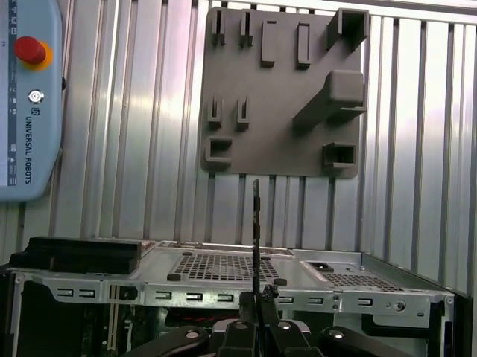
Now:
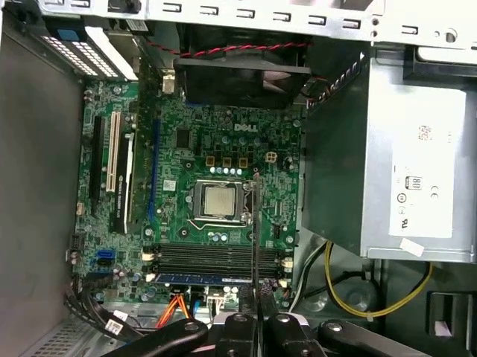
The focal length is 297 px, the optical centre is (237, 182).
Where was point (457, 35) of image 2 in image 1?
[405, 304]
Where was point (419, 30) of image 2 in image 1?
[373, 301]
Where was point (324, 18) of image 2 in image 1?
[292, 297]
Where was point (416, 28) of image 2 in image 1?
[370, 300]
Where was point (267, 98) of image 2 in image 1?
hidden
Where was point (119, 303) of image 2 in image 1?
out of view
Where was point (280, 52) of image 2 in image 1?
hidden
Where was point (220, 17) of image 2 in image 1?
[204, 301]
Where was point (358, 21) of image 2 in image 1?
[321, 298]
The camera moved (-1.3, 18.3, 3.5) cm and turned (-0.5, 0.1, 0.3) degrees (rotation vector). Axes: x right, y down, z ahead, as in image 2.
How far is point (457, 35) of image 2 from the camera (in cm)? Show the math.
In image 1: (405, 304)
Lens distortion: small
Without the rotation = (405, 304) rotated by (0.5, -0.1, -0.3) degrees = (404, 300)
Disparity in y = 300 - 35 = 265 px
Pixels from centre = 300 - 182 = 118 px
Depth = (focal length × move down - pixels from centre × move ahead) / disparity = (297 × 18.3 - 118 × 3.5) / 265 = (5435.1 - 413) / 265 = 5022.1 / 265 = 19.0 cm
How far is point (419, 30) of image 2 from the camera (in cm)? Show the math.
In image 1: (373, 301)
Lens distortion: small
Without the rotation = (373, 301) rotated by (0.5, -0.1, -0.3) degrees = (373, 297)
Disparity in y = 297 - 30 = 267 px
Pixels from centre = 297 - 182 = 115 px
Depth = (focal length × move down - pixels from centre × move ahead) / disparity = (297 × 18.3 - 115 × 3.5) / 267 = (5435.1 - 402.5) / 267 = 5032.6 / 267 = 18.8 cm
